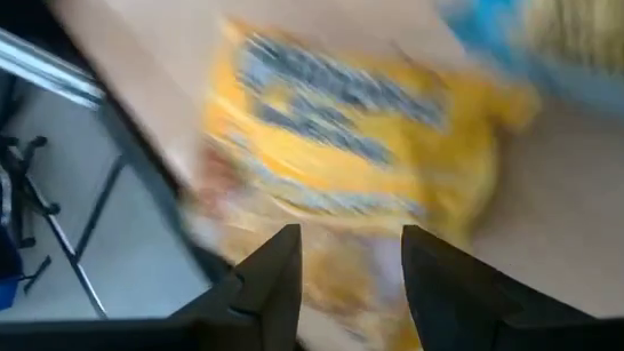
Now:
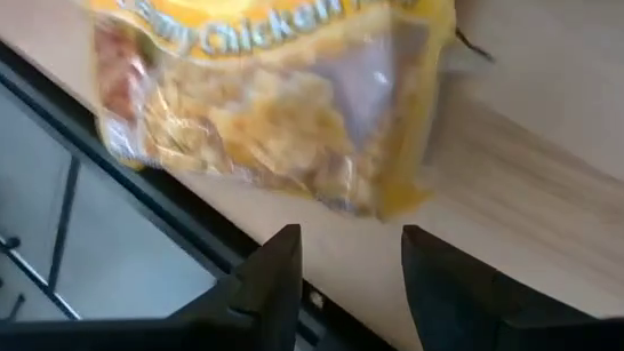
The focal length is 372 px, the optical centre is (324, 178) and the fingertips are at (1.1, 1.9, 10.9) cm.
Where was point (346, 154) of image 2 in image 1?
[372, 309]
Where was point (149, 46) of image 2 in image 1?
[242, 173]
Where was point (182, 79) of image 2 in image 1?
[263, 210]
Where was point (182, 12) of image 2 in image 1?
[274, 163]
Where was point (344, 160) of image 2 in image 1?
[370, 312]
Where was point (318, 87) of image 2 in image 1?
[361, 253]
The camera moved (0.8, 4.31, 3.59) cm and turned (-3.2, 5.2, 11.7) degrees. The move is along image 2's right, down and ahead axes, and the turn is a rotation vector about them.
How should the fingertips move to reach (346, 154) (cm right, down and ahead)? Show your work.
In image 1: (372, 309)
Lens distortion: small
With the camera's turn undone = (372, 309) rotated by (3.2, -5.2, -11.7) degrees = (360, 276)
Shift in y = 276 - 154 = 122 px
Pixels from centre = 276 - 178 = 98 px
Depth = (focal length * move down - pixels from centre * move ahead) / shift = (372 * 4.31 - 98 * 3.59) / 122 = (1603.32 - 351.82) / 122 = 1251.5 / 122 = 10.3 cm
Right of the camera = (x - centre x) * depth / focal length = (346 - 324) * 10.3 / 372 = 0.6 cm
Down from the camera = (y - centre y) * depth / focal length = (154 - 178) * 10.3 / 372 = -0.7 cm
Offset = (right, down, depth) - fingertips = (0.6, -0.7, 10.3) - (1.1, 1.9, 10.9) = (-0.5, -2.6, -0.6) cm
Would the fingertips close on that exact spot? no
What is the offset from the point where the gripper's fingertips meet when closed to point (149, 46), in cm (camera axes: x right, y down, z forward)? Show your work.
In image 1: (242, 173)
Lens distortion: small
With the camera's turn undone = (242, 173) rotated by (3.2, -5.2, -11.7) degrees = (204, 173)
Shift in y = 173 - 46 = 127 px
Pixels from centre = 173 - 178 = -5 px
Depth = (focal length * move down - pixels from centre * move ahead) / shift = (372 * 4.31 - (-5) * 3.59) / 127 = (1603.32 - (-17.95)) / 127 = 1621.27 / 127 = 12.8 cm
Right of the camera = (x - centre x) * depth / focal length = (149 - 324) * 12.8 / 372 = -6.0 cm
Down from the camera = (y - centre y) * depth / focal length = (46 - 178) * 12.8 / 372 = -4.5 cm
Offset = (right, down, depth) - fingertips = (-6.0, -4.5, 12.8) - (1.1, 1.9, 10.9) = (-7.1, -6.4, 1.9) cm
Would the fingertips close on that exact spot? no
